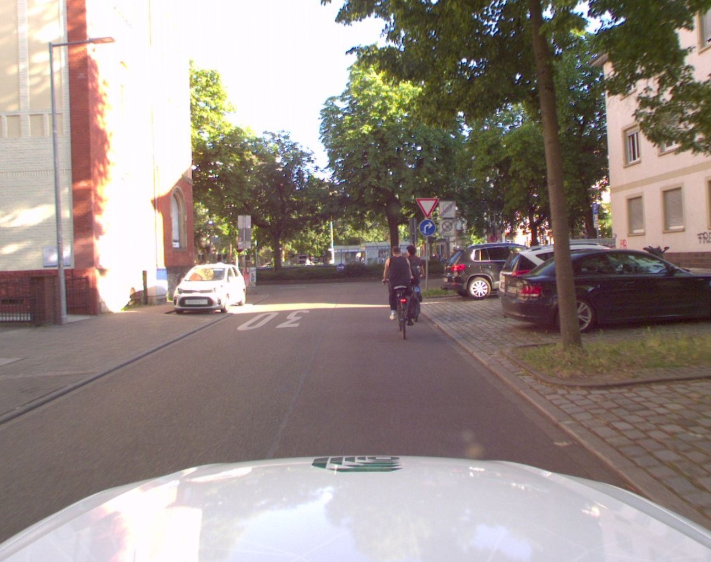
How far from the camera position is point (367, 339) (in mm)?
9777

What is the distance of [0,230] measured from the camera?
1572 centimetres

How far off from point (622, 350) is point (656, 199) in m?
17.6

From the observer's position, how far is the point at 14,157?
15.6m

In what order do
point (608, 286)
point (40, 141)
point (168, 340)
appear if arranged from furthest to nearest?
point (40, 141) → point (168, 340) → point (608, 286)

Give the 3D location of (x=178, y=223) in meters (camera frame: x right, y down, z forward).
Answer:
(-7.97, -2.53, 23.62)

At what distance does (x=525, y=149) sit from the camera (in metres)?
26.0

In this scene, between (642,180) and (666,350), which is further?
(642,180)

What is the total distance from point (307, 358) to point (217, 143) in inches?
855

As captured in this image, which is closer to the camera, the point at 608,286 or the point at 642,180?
the point at 608,286

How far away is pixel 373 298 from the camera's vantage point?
19325 mm

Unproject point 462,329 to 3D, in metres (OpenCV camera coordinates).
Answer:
(2.06, 0.92, 10.53)

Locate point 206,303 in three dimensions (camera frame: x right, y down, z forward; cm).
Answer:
(-453, 65, 1613)

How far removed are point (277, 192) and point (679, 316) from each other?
29.7 meters

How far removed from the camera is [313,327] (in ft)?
38.1

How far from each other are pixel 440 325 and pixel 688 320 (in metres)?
4.42

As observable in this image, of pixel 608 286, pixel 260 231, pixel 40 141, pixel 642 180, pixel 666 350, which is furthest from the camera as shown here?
pixel 260 231

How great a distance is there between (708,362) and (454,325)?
17.7 ft

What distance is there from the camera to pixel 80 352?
9321 mm

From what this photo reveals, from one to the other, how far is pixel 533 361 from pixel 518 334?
8.65 feet

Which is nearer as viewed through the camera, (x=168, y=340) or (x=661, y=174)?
(x=168, y=340)

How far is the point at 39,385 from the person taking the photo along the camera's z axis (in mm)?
6997

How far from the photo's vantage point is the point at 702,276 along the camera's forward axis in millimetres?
9160
